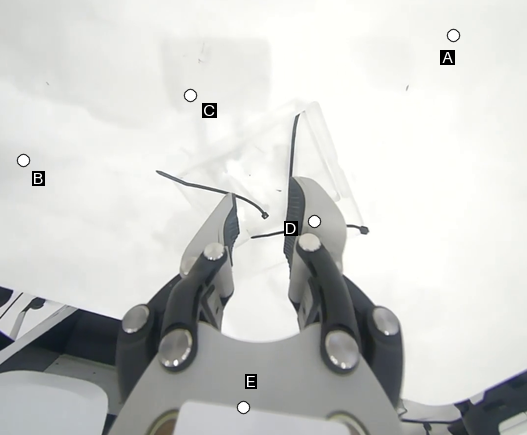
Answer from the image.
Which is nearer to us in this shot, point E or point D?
point E
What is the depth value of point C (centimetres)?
approx. 14.0 cm
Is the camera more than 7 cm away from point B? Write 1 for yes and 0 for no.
1
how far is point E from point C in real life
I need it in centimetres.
approx. 15.9 cm
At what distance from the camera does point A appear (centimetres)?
approx. 12.6 cm
